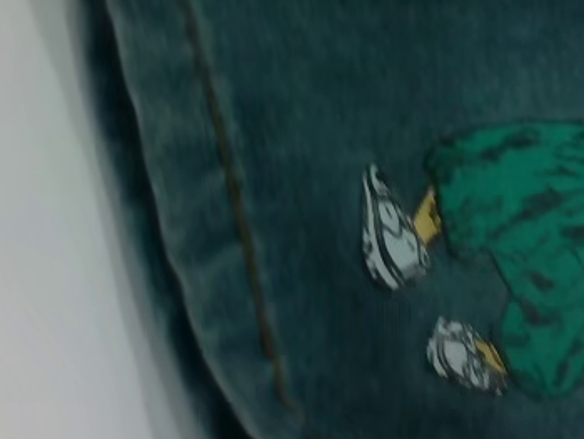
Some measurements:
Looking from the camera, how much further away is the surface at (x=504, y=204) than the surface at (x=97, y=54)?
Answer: 50 millimetres
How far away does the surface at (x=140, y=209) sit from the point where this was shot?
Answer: 175 millimetres
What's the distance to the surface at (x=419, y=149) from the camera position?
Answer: 211 millimetres
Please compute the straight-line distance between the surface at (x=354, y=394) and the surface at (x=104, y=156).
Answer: 65 millimetres
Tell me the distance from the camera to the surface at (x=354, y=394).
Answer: 193 millimetres
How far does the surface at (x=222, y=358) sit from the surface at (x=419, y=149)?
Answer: 65 millimetres
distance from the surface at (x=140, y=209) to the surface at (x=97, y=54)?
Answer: 28 millimetres
